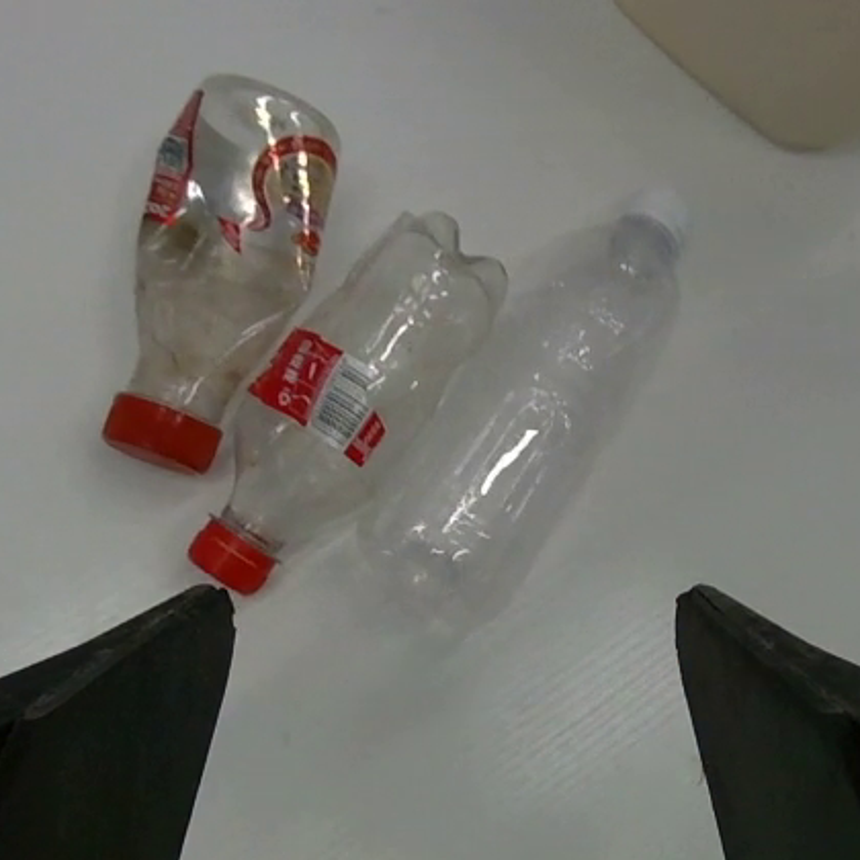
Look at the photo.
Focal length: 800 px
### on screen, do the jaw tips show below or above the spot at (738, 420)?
below

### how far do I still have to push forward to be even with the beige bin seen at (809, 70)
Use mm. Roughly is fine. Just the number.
324

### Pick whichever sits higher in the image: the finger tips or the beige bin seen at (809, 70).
the beige bin seen at (809, 70)

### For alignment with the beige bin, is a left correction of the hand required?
no

